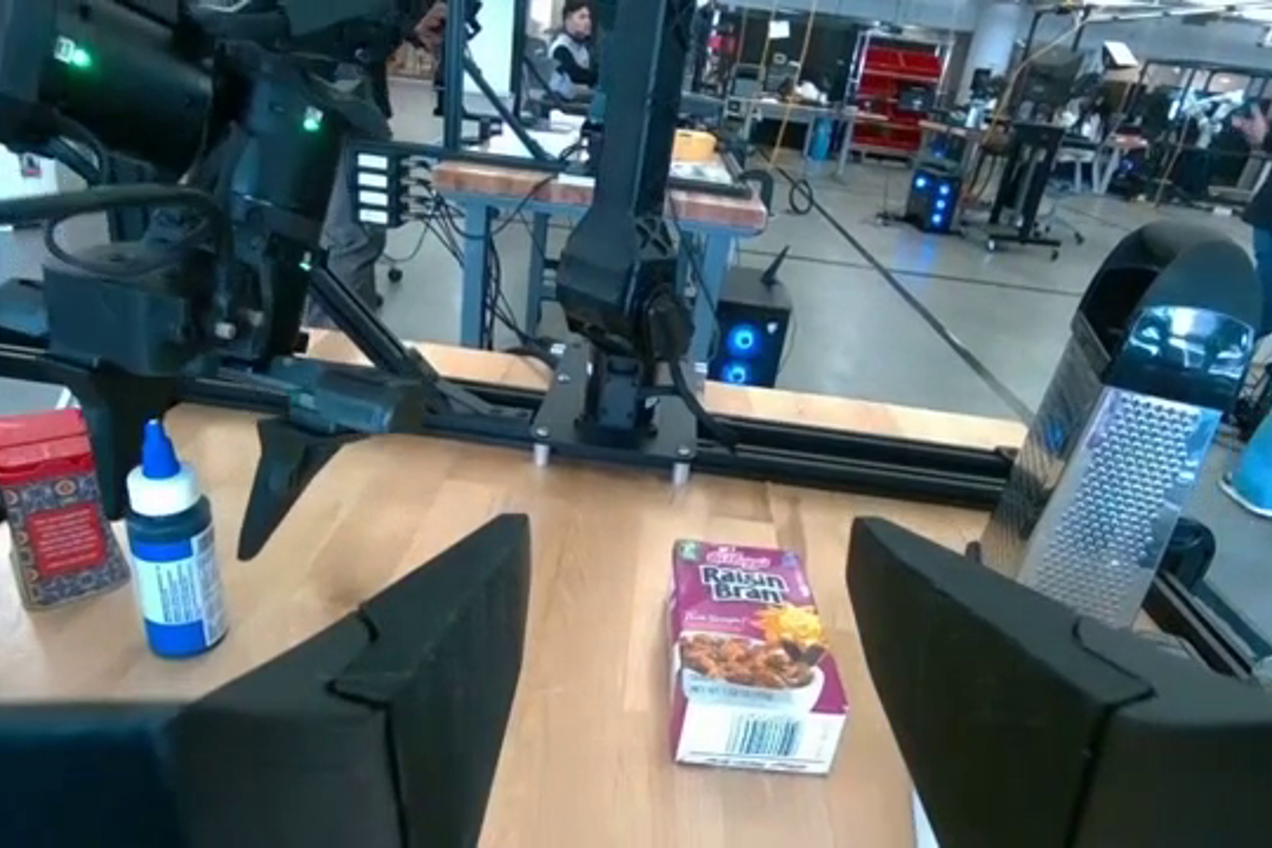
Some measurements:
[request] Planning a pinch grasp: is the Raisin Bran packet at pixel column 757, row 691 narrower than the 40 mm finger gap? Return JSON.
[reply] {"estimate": false}
